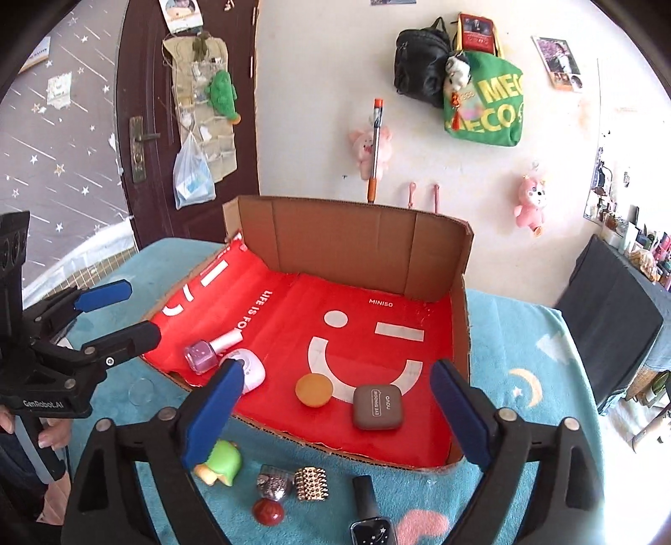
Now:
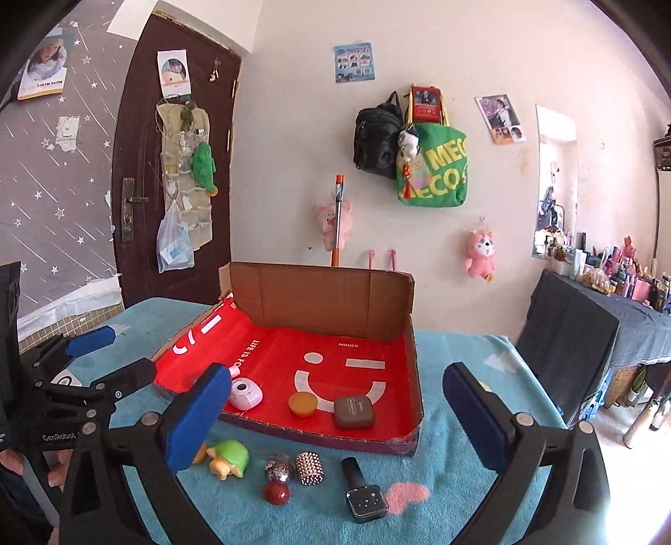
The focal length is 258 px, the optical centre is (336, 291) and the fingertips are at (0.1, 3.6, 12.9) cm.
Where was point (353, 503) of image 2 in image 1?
[357, 537]
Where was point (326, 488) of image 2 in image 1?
[329, 507]
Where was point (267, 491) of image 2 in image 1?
[258, 509]
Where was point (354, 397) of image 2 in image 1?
[381, 386]
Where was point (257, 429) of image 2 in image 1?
[253, 424]
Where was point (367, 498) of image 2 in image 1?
[375, 534]
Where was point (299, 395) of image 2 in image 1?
[311, 378]
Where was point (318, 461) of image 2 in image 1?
[323, 479]
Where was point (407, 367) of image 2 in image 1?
[452, 343]
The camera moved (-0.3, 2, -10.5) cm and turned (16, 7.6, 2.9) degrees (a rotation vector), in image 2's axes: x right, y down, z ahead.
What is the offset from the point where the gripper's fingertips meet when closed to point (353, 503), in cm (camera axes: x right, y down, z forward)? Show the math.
In image 1: (357, 537)
Lens distortion: too large to triangulate
Estimated depth ≈ 17.6 cm
Right of the camera ≈ 1.6 cm
Down from the camera ≈ 19.5 cm
Offset = (right, down, depth) - fingertips = (1.6, 19.5, 17.6) - (0.1, 3.6, 12.9) = (1.5, 15.9, 4.7) cm
Between the fingers? no
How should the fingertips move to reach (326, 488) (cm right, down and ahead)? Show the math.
In image 1: (329, 507)
Lens distortion: too large to triangulate
Estimated depth ≈ 20.6 cm
Right of the camera ≈ -1.1 cm
Down from the camera ≈ 20.1 cm
Offset = (right, down, depth) - fingertips = (-1.1, 20.1, 20.6) - (0.1, 3.6, 12.9) = (-1.2, 16.5, 7.7) cm
Between the fingers? no
